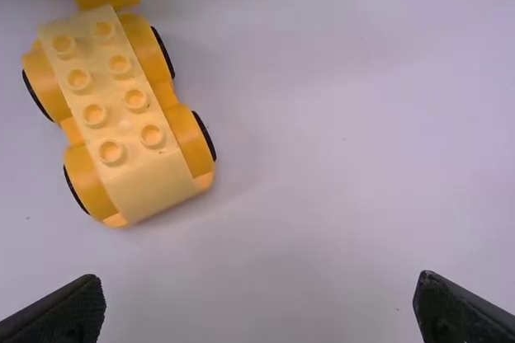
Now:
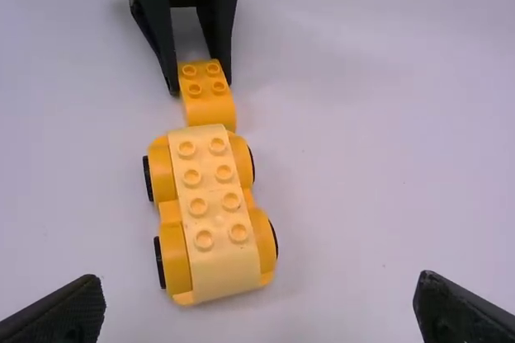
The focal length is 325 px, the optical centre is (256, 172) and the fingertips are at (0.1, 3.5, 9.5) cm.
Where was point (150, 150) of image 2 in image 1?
[25, 60]
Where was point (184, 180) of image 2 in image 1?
[70, 86]
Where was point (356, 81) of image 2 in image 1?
out of view
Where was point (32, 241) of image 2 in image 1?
out of view
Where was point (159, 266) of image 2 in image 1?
[75, 194]
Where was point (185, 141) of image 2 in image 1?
[59, 35]
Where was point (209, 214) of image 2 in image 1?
[111, 122]
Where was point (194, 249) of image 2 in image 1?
[102, 166]
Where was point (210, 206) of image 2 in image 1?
[110, 111]
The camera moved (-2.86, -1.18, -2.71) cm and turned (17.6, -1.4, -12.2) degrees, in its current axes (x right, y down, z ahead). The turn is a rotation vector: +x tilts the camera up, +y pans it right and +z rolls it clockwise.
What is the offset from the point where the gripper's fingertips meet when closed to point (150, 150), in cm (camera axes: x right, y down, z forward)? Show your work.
Match in image 1: (25, 60)
Lens distortion: small
With the camera's turn undone = (25, 60) rotated by (-17.6, 1.4, 12.2) degrees = (69, 124)
Parallax in x = 69 - 150 = -81 px
Pixels from centre = 69 - 256 = -187 px
Depth = (focal length × move right - pixels from centre × move ahead) / parallax = (325 × (-2.86) - (-187) × (-2.71)) / (-81) = (-929.5 - 506.77) / (-81) = -1436.27 / (-81) = 17.7 cm
Right of the camera = (x - centre x) × depth / focal length = (150 - 256) × 17.7 / 325 = -5.8 cm
Down from the camera = (y - centre y) × depth / focal length = (150 - 172) × 17.7 / 325 = -1.2 cm
From the fingertips = (right, down, depth) - fingertips = (-5.8, -1.2, 17.7) - (0.1, 3.5, 9.5) = (-5.9, -4.7, 8.2) cm
Between the fingers? no
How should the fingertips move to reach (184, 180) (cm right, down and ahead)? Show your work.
Match in image 1: (70, 86)
Lens distortion: small
With the camera's turn undone = (70, 86) rotated by (-17.6, 1.4, 12.2) degrees = (100, 153)
Parallax in x = 100 - 184 = -84 px
Pixels from centre = 100 - 256 = -156 px
Depth = (focal length × move right - pixels from centre × move ahead) / parallax = (325 × (-2.86) - (-156) × (-2.71)) / (-84) = (-929.5 - 422.76) / (-84) = -1352.26 / (-84) = 16.1 cm
Right of the camera = (x - centre x) × depth / focal length = (184 - 256) × 16.1 / 325 = -3.6 cm
Down from the camera = (y - centre y) × depth / focal length = (180 - 172) × 16.1 / 325 = 0.4 cm
From the fingertips = (right, down, depth) - fingertips = (-3.6, 0.4, 16.1) - (0.1, 3.5, 9.5) = (-3.7, -3.1, 6.6) cm
Between the fingers? no
